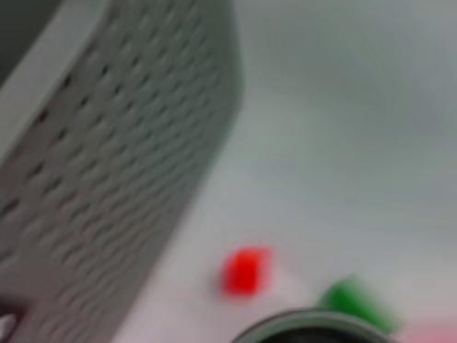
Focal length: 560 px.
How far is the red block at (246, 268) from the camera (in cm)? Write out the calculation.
True span ≈ 2.3 cm
Opposite edges: (245, 296), (247, 247)
Apparent span = √((247 − 245)² + (296 − 247)²) = 49 px
Distance = focal length × true span ÷ apparent span = 560 × 2.3 ÷ 49 = 26.3 cm
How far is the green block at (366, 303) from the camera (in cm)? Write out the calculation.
True span ≈ 3.2 cm
Opposite edges: (330, 288), (395, 315)
Apparent span = √((395 − 330)² + (315 − 288)²) = 70 px
Distance = focal length × true span ÷ apparent span = 560 × 3.2 ÷ 70 = 25.6 cm
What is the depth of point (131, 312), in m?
0.27
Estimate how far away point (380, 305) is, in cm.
26.6
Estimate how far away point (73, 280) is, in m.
0.19
